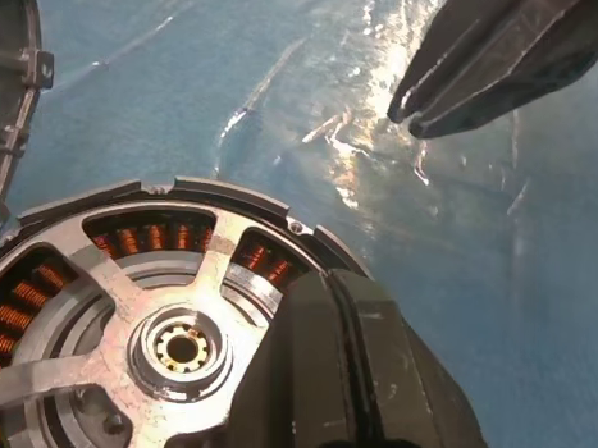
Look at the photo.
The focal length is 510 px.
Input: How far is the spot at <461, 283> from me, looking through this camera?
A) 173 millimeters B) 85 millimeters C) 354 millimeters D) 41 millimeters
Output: A
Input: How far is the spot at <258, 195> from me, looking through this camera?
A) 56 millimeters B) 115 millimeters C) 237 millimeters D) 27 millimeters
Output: B
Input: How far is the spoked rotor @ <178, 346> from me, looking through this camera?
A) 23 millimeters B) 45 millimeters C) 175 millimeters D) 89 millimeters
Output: D
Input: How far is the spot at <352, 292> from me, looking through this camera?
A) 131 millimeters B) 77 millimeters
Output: B
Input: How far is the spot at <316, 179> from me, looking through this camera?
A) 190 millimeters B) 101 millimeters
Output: A
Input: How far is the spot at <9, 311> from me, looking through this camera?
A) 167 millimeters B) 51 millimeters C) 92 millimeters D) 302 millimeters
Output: C
